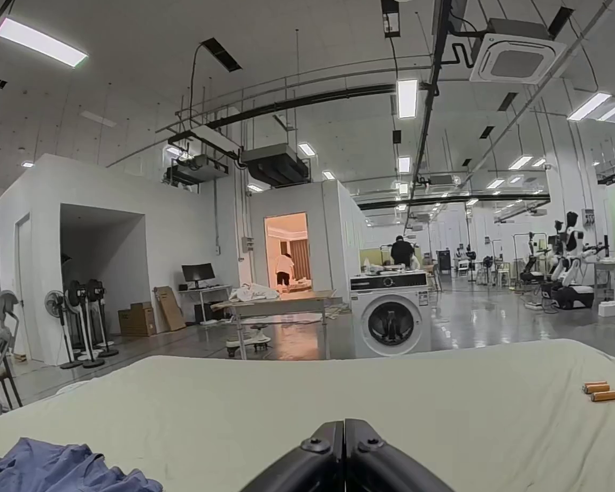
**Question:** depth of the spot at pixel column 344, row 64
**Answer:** I'd say 5.92 m.

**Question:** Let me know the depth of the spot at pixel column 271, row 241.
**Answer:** Its depth is about 8.28 m.

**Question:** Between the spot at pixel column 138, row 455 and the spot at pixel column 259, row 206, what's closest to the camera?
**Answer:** It's the spot at pixel column 138, row 455.

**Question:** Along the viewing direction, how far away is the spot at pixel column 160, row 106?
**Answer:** Looks like 6.84 m.

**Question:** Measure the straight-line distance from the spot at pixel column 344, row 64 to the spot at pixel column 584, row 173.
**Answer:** About 5.99 m.

